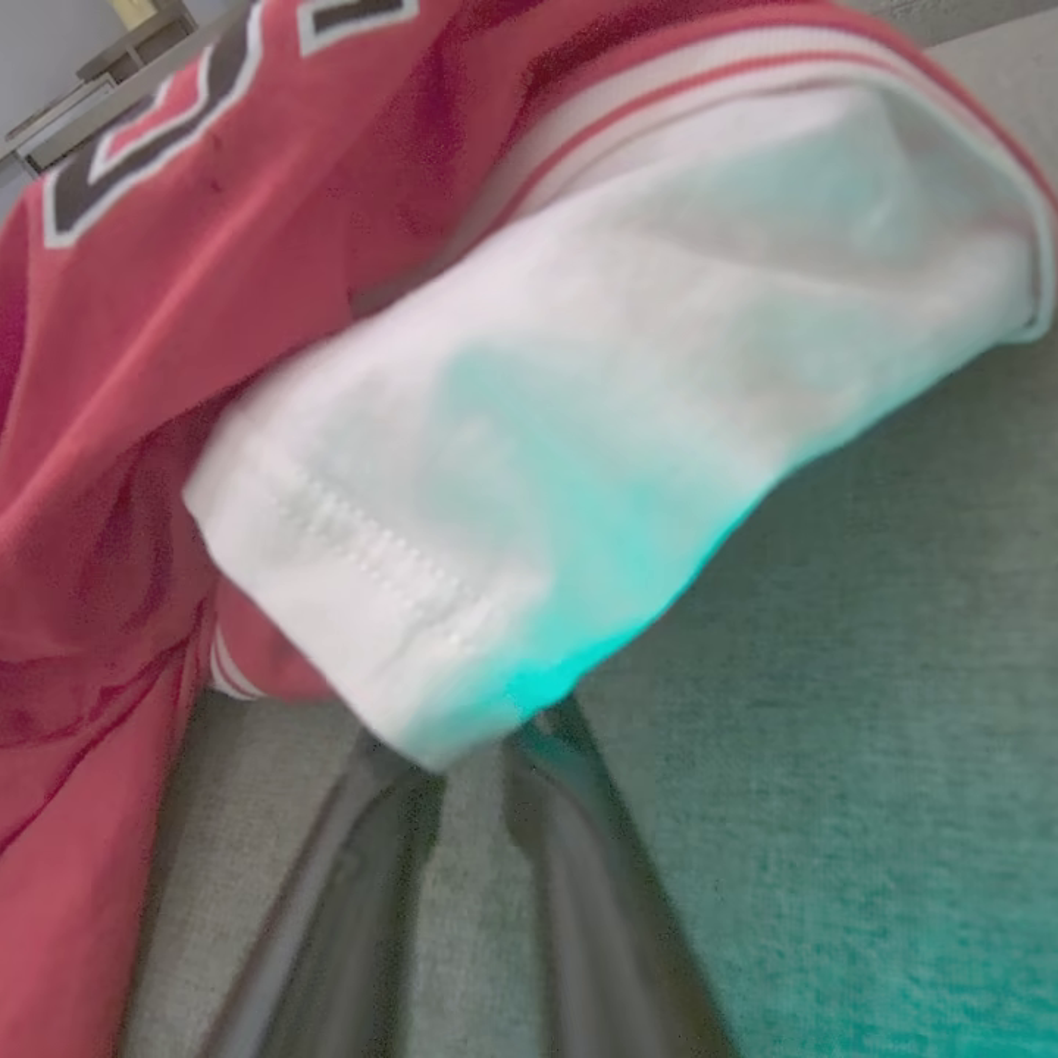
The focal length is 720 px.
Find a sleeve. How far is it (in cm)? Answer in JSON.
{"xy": [645, 369], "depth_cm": 8.0}
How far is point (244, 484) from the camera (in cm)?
9.7
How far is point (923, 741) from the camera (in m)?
0.093
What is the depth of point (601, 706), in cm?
11.9
